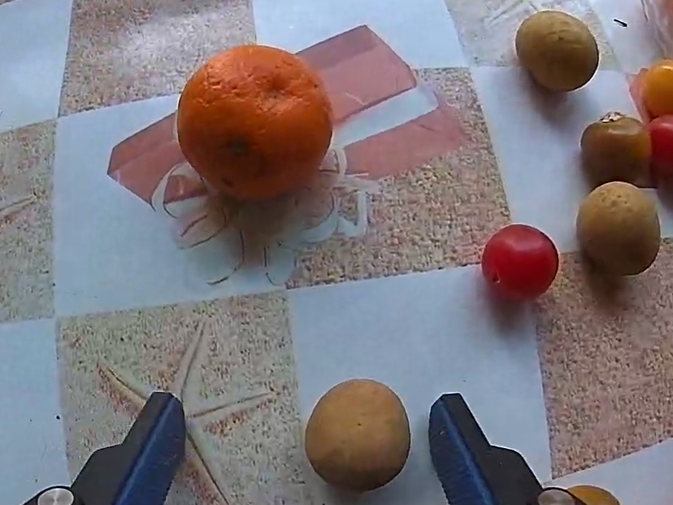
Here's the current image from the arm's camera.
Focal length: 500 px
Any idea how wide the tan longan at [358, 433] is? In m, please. Close to 0.023 m.
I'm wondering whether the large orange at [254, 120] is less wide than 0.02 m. no
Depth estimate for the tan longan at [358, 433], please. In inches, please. The depth is 4.0 in.
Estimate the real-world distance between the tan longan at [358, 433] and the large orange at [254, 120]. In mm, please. I get 71 mm.
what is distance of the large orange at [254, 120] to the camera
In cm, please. I'd say 10.6 cm.
